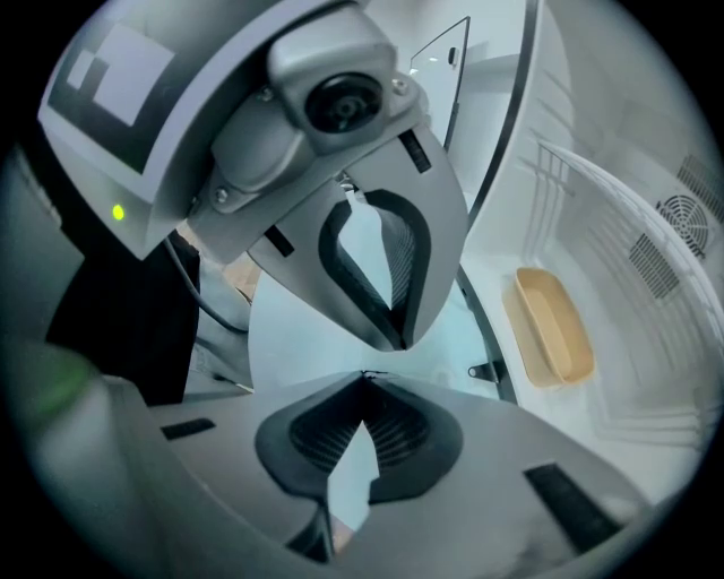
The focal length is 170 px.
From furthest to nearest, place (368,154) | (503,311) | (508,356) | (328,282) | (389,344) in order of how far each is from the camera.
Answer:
(503,311) > (508,356) > (389,344) > (328,282) > (368,154)

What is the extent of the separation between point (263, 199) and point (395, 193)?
2.29 inches

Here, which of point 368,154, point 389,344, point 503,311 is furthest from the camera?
point 503,311

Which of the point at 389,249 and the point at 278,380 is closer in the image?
the point at 389,249

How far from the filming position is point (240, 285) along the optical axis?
1.237m

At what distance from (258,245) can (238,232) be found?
1.3 centimetres

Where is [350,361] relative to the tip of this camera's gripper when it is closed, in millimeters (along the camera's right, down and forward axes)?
(-11, 48, 114)

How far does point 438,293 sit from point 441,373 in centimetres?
16.9

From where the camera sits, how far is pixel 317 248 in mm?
81

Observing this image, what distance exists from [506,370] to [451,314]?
0.114m

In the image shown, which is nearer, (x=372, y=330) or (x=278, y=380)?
(x=372, y=330)

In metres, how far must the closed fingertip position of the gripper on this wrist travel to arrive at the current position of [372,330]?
0.028

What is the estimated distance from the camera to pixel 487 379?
0.191m

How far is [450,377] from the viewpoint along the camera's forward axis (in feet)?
0.677

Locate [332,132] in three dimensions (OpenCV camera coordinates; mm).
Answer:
(-12, -59, 51)

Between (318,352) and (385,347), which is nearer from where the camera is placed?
(385,347)

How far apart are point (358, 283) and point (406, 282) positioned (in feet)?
0.100

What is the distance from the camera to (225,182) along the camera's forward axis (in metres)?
0.050

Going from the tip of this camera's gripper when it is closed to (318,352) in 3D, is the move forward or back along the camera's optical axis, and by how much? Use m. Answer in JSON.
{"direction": "forward", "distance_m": 0.119}

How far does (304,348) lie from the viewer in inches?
8.95

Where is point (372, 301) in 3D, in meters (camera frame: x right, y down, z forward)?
(0.006, 0.009, 0.104)

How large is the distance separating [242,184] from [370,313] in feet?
0.300

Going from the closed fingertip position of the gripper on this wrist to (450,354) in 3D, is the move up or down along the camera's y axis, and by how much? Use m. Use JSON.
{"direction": "down", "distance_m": 0.045}

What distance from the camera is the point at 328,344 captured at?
23.3cm

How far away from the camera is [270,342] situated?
0.229 metres

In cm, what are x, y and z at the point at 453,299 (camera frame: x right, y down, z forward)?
(15.2, 2.1, 27.0)

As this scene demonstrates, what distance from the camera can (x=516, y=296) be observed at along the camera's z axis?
187mm
